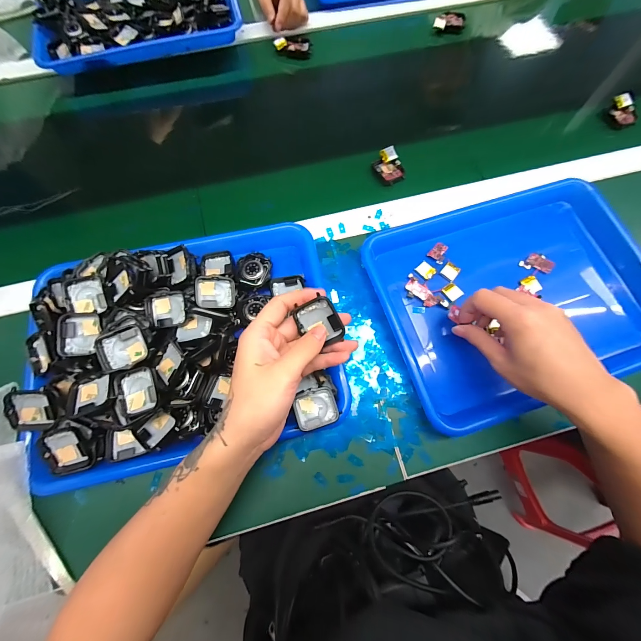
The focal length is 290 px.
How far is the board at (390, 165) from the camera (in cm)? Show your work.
Edge pixels: (380, 150), (395, 183)
Physical size ≈ 5.3 cm
Size in pixels = √((395 − 380)² + (183 − 150)²) = 36 px
Depth = focal length × physical size / size in pixels = 290 × 5.3 / 36 = 42.7 cm
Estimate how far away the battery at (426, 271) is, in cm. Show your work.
Edge pixels: (419, 264), (433, 277)
Physical size ≈ 2.4 cm
Size in pixels = √((433 − 419)² + (277 − 264)²) = 19 px
Depth = focal length × physical size / size in pixels = 290 × 2.4 / 19 = 36.6 cm
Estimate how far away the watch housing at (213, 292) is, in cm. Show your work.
Edge pixels: (194, 293), (236, 293)
Physical size ≈ 4.8 cm
Size in pixels = 236 − 194 = 42 px
Depth = focal length × physical size / size in pixels = 290 × 4.8 / 42 = 33.1 cm
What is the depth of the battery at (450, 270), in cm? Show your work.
Edge pixels: (443, 266), (457, 276)
Physical size ≈ 2.2 cm
Size in pixels = √((457 − 443)² + (276 − 266)²) = 17 px
Depth = focal length × physical size / size in pixels = 290 × 2.2 / 17 = 37.5 cm
